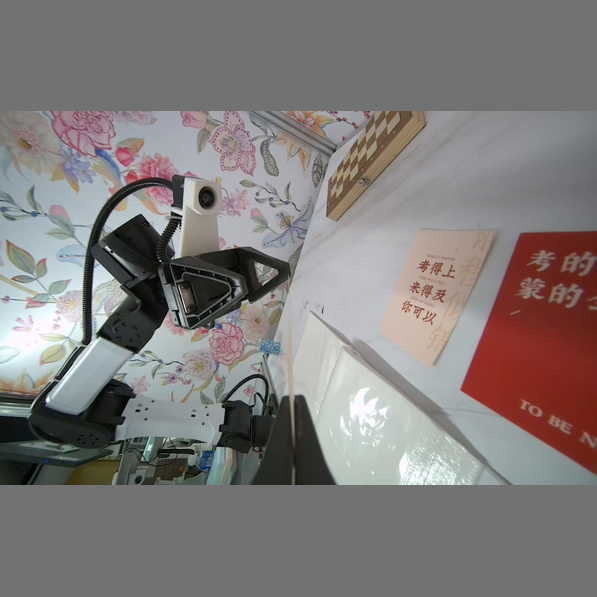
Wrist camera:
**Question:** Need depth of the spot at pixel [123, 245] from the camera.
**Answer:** 9.1 inches.

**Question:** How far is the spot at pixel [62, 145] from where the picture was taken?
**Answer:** 22.4 inches.

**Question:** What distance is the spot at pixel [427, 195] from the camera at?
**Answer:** 11.2 inches.

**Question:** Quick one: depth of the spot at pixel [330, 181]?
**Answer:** 21.7 inches.

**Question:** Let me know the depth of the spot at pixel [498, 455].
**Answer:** 6.4 inches.

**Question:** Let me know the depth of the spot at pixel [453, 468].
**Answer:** 7.2 inches.

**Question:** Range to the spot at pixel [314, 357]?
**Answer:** 18.0 inches.

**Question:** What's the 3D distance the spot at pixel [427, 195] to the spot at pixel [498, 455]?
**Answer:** 10.6 inches.

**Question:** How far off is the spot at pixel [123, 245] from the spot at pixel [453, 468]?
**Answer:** 15.1 inches.

